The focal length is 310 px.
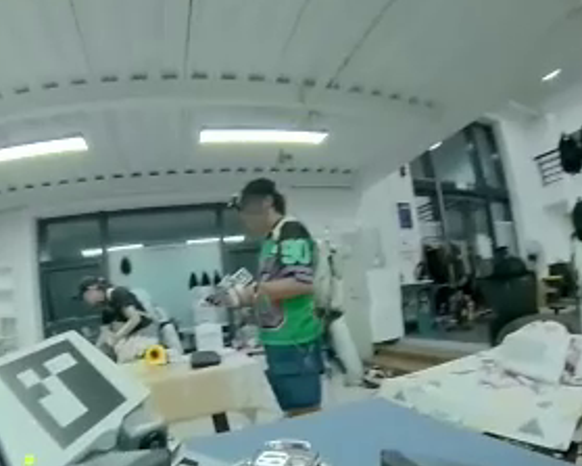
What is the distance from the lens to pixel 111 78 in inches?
85.98

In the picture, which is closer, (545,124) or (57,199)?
(57,199)

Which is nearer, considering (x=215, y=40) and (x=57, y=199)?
(x=215, y=40)

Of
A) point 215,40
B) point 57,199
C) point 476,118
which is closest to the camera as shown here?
point 215,40

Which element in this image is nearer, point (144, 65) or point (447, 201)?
point (144, 65)

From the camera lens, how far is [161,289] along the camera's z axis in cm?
402.5

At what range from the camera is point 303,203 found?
15.095ft

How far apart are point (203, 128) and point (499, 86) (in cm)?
270.1

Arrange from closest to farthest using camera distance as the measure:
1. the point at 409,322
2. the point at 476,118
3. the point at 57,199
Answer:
the point at 476,118, the point at 57,199, the point at 409,322

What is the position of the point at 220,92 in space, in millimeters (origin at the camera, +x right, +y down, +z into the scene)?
(-555, -1144, 2499)

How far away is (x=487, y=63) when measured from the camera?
8.474 ft

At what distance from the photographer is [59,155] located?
9.721 ft

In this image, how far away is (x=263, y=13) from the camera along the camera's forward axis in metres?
1.963

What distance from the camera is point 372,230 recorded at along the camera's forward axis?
4615mm

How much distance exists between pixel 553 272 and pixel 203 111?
650.3cm

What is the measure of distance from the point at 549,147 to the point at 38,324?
8.858m

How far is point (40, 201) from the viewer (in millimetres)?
3505

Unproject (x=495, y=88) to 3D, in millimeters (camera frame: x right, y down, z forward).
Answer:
(1904, -1426, 2694)

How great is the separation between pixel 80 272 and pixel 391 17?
172.11 inches

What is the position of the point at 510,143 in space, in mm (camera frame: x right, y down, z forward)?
(4077, -1833, 5396)

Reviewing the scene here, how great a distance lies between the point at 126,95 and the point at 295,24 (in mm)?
1341

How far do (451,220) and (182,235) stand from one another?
4226mm

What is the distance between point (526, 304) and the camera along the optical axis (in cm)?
221.6
